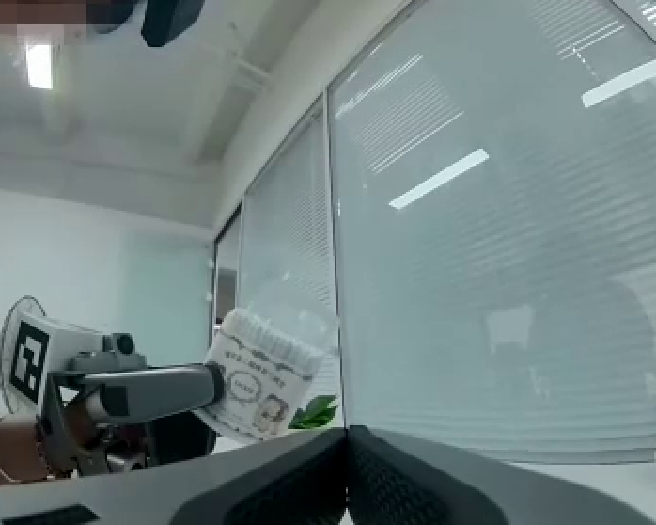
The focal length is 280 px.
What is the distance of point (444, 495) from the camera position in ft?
0.182

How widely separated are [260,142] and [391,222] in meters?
1.591

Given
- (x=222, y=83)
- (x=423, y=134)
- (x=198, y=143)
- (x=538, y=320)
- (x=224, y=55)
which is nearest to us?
(x=538, y=320)

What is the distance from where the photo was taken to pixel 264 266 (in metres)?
1.567

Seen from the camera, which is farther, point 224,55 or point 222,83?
point 222,83

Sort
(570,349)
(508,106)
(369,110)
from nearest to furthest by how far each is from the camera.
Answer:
1. (570,349)
2. (508,106)
3. (369,110)

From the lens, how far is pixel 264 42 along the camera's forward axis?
80.25 inches

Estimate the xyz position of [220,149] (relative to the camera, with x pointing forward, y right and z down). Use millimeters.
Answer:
(3059, -1207, -1273)

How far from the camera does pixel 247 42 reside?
1890mm

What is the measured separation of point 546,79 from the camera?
1.607 feet

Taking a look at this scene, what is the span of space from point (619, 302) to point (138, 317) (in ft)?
9.358

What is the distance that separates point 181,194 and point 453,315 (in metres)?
2.954

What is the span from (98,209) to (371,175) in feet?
8.754

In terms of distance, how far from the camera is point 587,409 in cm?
34.2

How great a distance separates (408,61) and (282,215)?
912mm

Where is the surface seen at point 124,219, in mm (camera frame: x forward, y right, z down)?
(2415, -1908, -432)

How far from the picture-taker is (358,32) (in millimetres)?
1202

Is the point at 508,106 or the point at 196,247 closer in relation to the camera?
the point at 508,106

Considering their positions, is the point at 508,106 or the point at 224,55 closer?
the point at 508,106

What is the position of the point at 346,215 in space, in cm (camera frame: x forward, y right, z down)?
(101.9, 6.6, -17.0)

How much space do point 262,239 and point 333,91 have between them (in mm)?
887

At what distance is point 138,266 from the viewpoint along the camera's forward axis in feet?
7.692

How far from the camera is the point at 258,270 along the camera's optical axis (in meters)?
1.629
